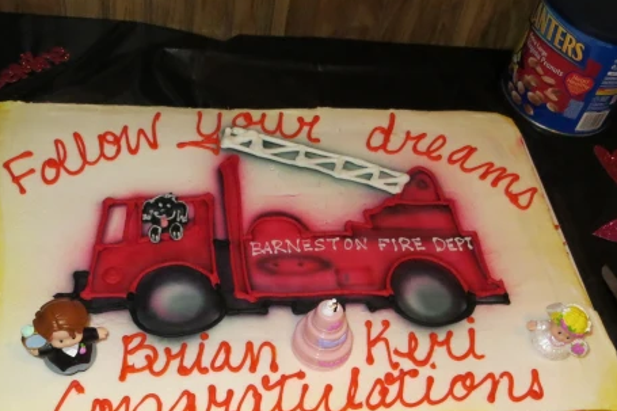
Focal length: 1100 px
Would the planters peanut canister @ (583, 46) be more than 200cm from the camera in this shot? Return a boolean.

false

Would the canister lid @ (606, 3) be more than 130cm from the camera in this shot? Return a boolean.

false

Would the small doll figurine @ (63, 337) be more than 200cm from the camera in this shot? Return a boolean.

false

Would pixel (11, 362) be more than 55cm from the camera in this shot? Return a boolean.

true

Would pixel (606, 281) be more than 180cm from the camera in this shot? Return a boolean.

false

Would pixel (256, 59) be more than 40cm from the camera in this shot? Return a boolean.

true

